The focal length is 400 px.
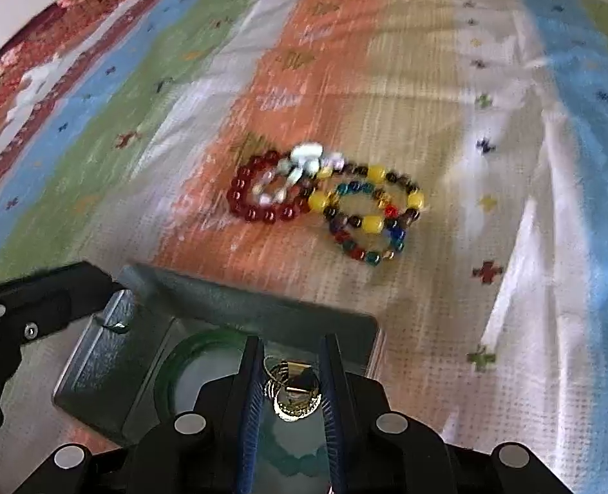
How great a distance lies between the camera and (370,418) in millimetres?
82

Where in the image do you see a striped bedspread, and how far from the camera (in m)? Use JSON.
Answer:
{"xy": [589, 195], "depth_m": 0.238}

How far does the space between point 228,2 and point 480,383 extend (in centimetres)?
58.0

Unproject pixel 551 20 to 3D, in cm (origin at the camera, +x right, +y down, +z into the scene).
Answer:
(32.6, -30.0, 38.2)

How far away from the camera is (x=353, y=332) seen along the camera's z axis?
0.161m

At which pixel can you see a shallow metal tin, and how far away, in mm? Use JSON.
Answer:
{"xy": [145, 343], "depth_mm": 217}

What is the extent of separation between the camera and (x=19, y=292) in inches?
4.06

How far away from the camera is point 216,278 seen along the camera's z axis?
0.846ft

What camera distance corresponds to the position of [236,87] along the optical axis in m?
0.377

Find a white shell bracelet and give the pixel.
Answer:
(299,163)

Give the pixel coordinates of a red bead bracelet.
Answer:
(257, 205)

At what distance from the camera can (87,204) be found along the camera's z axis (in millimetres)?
315

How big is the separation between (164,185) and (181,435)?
0.888 ft

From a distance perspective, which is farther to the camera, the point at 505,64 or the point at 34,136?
the point at 34,136

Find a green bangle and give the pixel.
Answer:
(196,350)

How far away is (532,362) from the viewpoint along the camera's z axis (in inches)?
7.34

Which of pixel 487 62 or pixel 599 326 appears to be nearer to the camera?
pixel 599 326

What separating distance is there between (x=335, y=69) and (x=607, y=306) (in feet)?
1.037

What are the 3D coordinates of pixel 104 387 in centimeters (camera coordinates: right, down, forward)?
(-10.8, 7.6, 18.6)

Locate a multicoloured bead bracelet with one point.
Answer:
(373,214)

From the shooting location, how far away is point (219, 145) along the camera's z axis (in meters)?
0.329

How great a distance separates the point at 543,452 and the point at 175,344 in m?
0.222

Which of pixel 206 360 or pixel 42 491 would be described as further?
pixel 206 360
